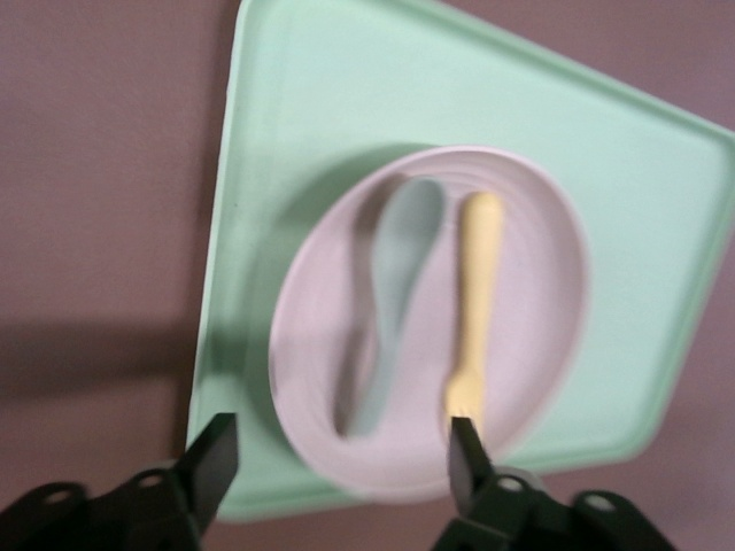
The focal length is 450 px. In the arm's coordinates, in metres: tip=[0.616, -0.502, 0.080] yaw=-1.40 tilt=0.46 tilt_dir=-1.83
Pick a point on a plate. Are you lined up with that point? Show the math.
Plate: pixel (323, 332)
Going straight down, the gripper lands at: (299, 380)
Error right in the image ≈ 0.015 m
Error up in the image ≈ 0.021 m
Image right, in the arm's axes = (cos(yaw), sin(yaw)) = (cos(-1.40), sin(-1.40)) = (0.170, -0.985)
Image up, in the arm's axes = (-sin(yaw), cos(yaw)) = (0.985, 0.170)
Move = error right × image right + error up × image up = 0.015 × (0.170, -0.985) + 0.021 × (0.985, 0.170) = (0.023, -0.011) m
Goal = tip + move = (0.616, -0.502) + (0.023, -0.011) = (0.639, -0.513) m
Length of the move = √(0.023² + (-0.011)²) = 0.025 m
Lined up (within 0.02 m)? 0.025 ≥ 0.02, so no
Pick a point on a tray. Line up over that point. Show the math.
Tray: pixel (346, 86)
Going straight down, the gripper lands at: (299, 380)
Error right in the image ≈ 0.036 m
Error up in the image ≈ 0.136 m
Image right, in the arm's axes = (cos(yaw), sin(yaw)) = (cos(-1.40), sin(-1.40)) = (0.170, -0.985)
Image up, in the arm's axes = (-sin(yaw), cos(yaw)) = (0.985, 0.170)
Move = error right × image right + error up × image up = 0.036 × (0.170, -0.985) + 0.136 × (0.985, 0.170) = (0.140, -0.012) m
Goal = tip + move = (0.616, -0.502) + (0.140, -0.012) = (0.756, -0.514) m
Length of the move = √(0.140² + (-0.012)²) = 0.141 m
Lined up before the move (within 0.02 m)? 0.141 ≥ 0.02, so no
